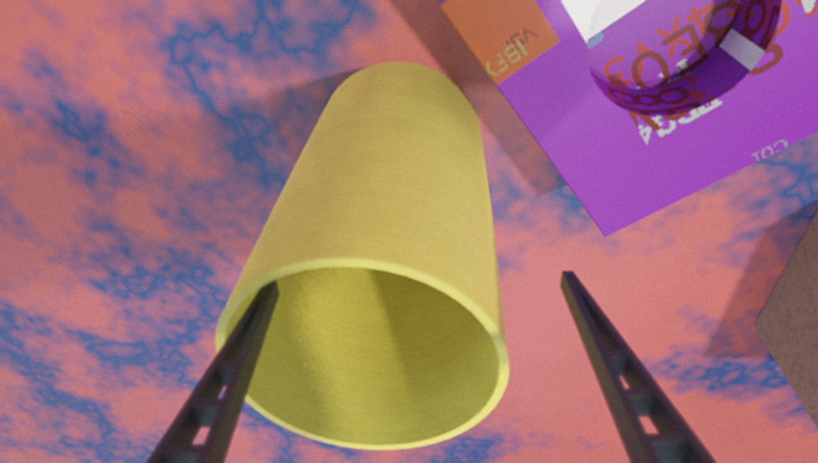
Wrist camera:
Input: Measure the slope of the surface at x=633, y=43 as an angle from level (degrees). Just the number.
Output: 0
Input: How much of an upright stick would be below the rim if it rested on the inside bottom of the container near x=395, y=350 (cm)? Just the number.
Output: 10.3
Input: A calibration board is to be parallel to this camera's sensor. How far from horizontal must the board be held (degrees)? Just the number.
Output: 37
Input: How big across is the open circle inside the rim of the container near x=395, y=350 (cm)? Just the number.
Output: 5.8
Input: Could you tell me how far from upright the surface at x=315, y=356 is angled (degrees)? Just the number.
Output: 0
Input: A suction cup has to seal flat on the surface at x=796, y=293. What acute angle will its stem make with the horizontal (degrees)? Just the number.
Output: 0
